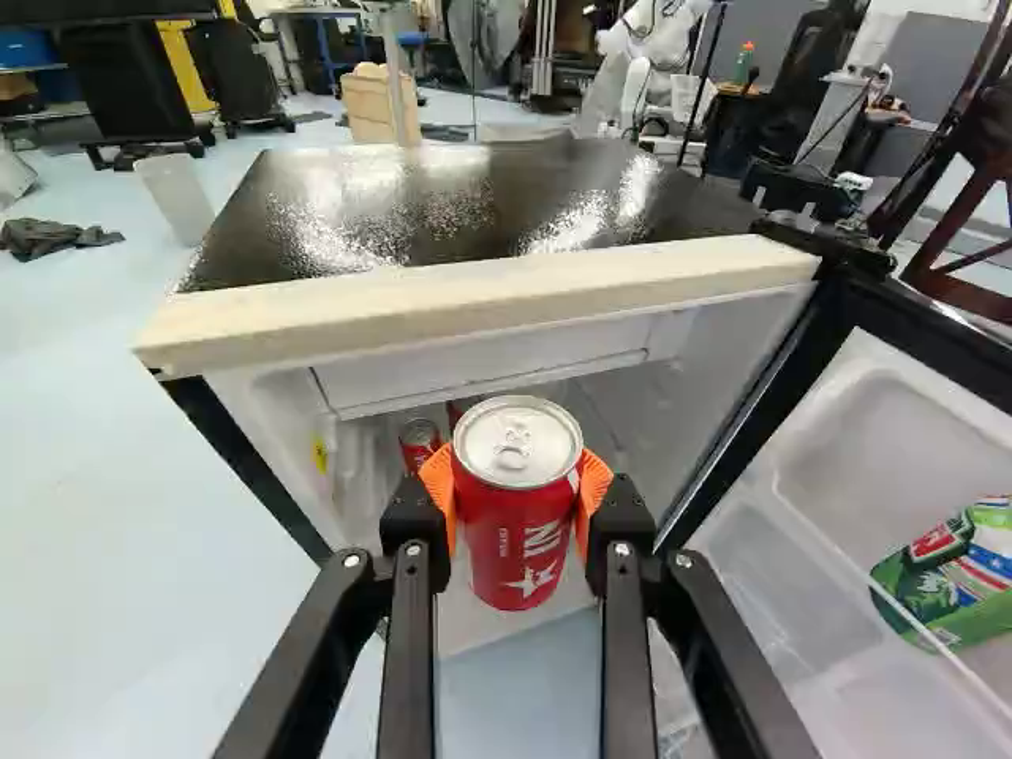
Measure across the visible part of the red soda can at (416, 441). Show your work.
Actual span: about 6.1 cm
Endpoints: (403, 457), (433, 424)
Span in the image = sqrt((433 - 403)^2 + (457 - 424)^2) = 45 px
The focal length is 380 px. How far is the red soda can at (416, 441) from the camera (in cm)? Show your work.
Distance from the camera = focal length * actual span / span in the image = 380 * 6.1 / 45 = 51.5 cm
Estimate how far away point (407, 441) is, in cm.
52.0
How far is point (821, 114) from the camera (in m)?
1.371
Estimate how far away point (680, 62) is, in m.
2.002
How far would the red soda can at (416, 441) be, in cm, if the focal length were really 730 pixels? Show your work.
Distance from the camera = focal length * actual span / span in the image = 730 * 6.1 / 45 = 99.0 cm
